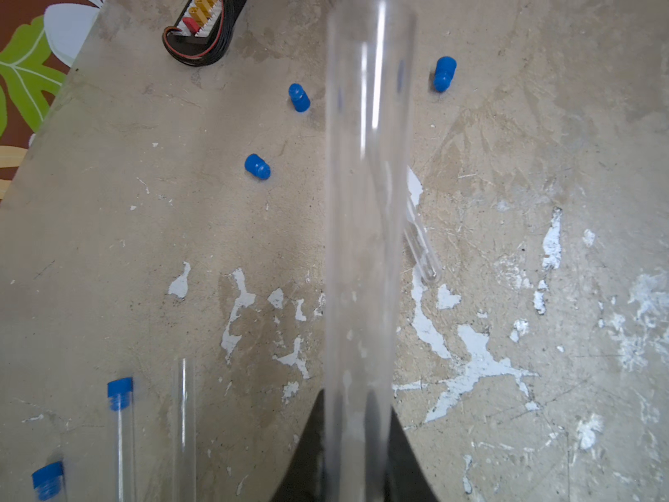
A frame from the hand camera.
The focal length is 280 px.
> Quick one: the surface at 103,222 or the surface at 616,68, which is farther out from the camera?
the surface at 103,222
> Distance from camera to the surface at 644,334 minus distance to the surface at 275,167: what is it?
-0.114 m
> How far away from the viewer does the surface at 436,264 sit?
0.194 m
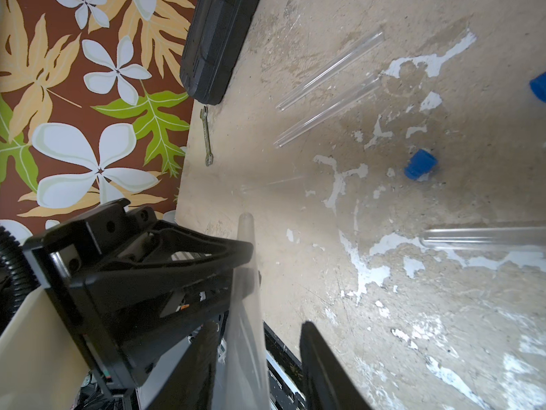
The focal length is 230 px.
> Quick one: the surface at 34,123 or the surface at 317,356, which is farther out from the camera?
the surface at 34,123
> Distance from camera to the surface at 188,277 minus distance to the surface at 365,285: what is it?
-0.110 m
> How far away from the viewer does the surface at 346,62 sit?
0.263 m
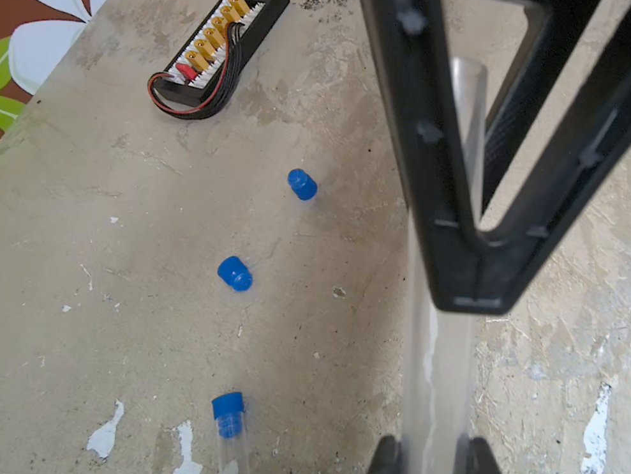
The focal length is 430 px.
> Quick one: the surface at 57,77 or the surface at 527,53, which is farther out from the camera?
the surface at 57,77
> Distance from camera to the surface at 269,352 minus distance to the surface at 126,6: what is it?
-0.300 m
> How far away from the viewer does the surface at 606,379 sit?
0.189 m
